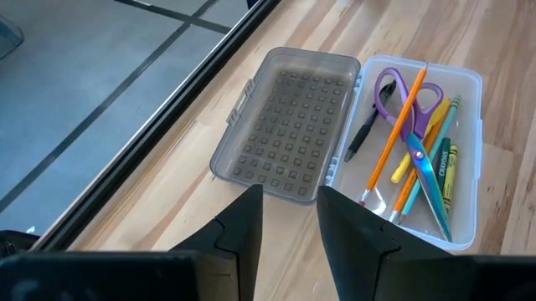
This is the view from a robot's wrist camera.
What lateral and vertical jog brings the TCP onto the line toward the black pen? Measure in centimeters. A rough figure will do. Reply in plain English.
You point straight at the black pen after moving 14 cm right and 1 cm up.
For the next grasp on the purple-handled scissors near (414, 128), shift left or shift right? Reply in plain English.
To line up with the purple-handled scissors near (414, 128), the gripper must shift right.
Project the fingertip-to-black pen vector onto the approach axis: how long is it? Measure in centimeters. A rough figure will do. Reply in plain English.
Moving straight along its axis, the tool tip reaches the level of the black pen after 26 cm.
For alignment with the orange pencil near (406, 108), what lateral step should the arm take? Measure in centimeters. A rough figure will do. Reply in plain English.
In the left-right direction, the orange pencil near (406, 108) is displaced from the claw by 14 cm right.
With depth held fixed, what translation aligns the gripper with the teal marker near (456, 99)? Measure in centimeters. A rough figure will do. Reply in plain English.
Pointing the fingers straight at the teal marker near (456, 99) calls for a shift of 22 cm right and 1 cm up.
How far ahead of the fingertips is the orange pencil near (406, 108), measured along the gripper's pointing direction? Measure in centimeters. A rough figure will do. Reply in plain English.
The forward offset of the orange pencil near (406, 108) from the gripper's fingertips along the gripper's axis is 21 cm.
